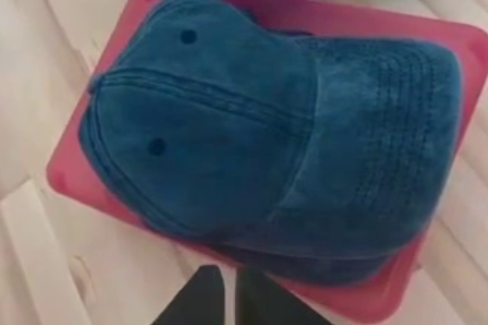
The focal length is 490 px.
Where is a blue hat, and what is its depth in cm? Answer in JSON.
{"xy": [268, 140], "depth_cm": 26.5}
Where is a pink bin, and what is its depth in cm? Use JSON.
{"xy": [364, 300], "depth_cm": 30.6}
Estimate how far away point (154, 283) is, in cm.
37.7
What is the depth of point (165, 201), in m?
0.287
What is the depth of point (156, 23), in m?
0.284
